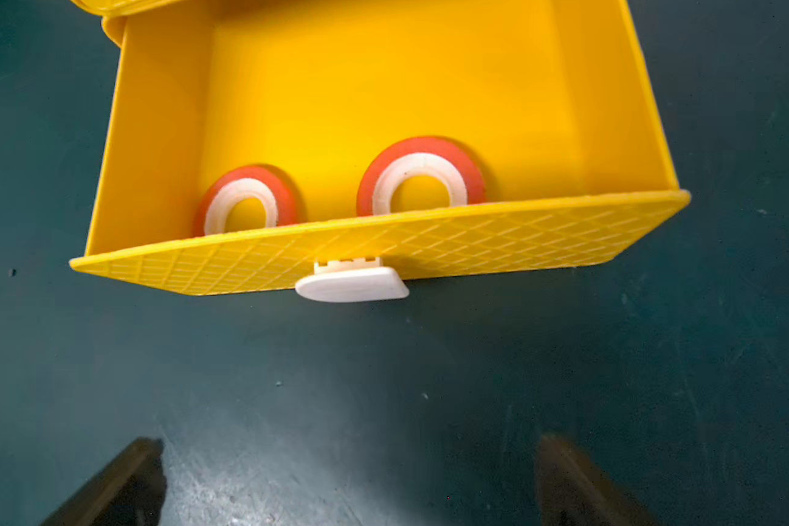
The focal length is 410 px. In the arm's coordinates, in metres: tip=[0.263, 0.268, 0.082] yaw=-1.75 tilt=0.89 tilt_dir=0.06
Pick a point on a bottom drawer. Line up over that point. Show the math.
Bottom drawer: pixel (459, 31)
Going straight down, the gripper lands at: (390, 448)
Error right in the image ≈ 0.043 m
Error up in the image ≈ 0.173 m
Image right, in the arm's axes = (cos(yaw), sin(yaw)) = (cos(-1.75), sin(-1.75)) = (-0.178, -0.984)
Image up, in the arm's axes = (-sin(yaw), cos(yaw)) = (0.984, -0.178)
Move = error right × image right + error up × image up = 0.043 × (-0.178, -0.984) + 0.173 × (0.984, -0.178) = (0.163, -0.073) m
Goal = tip + move = (0.263, 0.268) + (0.163, -0.073) = (0.426, 0.195) m
Length of the move = √(0.163² + (-0.073)²) = 0.179 m
Lined up before the move (within 0.02 m)? 0.179 ≥ 0.02, so no
